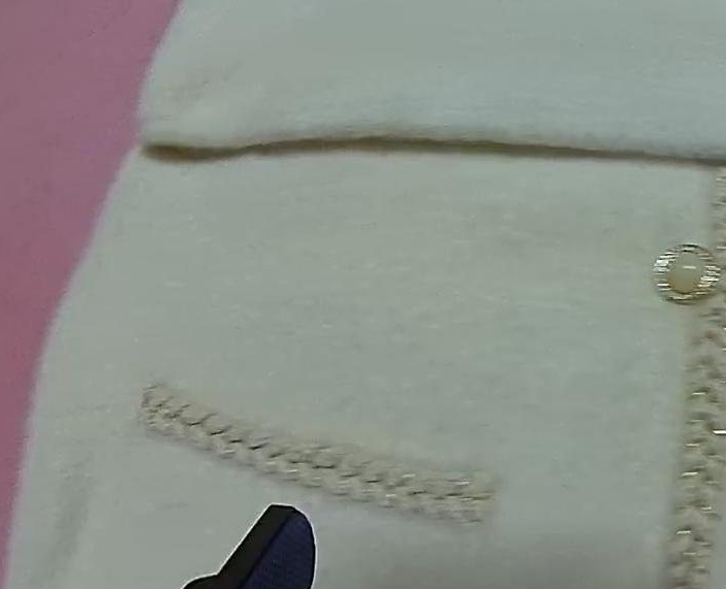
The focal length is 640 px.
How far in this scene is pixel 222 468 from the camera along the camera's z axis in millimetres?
193

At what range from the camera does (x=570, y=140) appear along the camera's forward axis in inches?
7.68

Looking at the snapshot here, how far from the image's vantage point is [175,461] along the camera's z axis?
0.20 metres

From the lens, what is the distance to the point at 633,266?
17.4cm

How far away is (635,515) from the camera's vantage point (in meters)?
0.15

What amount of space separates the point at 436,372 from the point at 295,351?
0.04 m

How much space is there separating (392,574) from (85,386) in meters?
0.13

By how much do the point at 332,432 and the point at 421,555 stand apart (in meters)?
0.04

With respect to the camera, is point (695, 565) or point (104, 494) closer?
point (695, 565)

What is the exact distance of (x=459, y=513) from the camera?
0.17m

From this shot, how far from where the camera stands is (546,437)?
0.544ft

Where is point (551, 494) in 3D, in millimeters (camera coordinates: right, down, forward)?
(49, 54, 160)

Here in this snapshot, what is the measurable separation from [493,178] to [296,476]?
0.11 m

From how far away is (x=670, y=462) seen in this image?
0.501 ft

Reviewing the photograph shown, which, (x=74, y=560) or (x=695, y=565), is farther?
(x=74, y=560)

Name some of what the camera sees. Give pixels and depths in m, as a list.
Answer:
- cream cardigan (503, 305): 0.182 m

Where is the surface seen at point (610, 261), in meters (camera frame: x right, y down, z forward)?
(0.072, -0.010, 0.177)
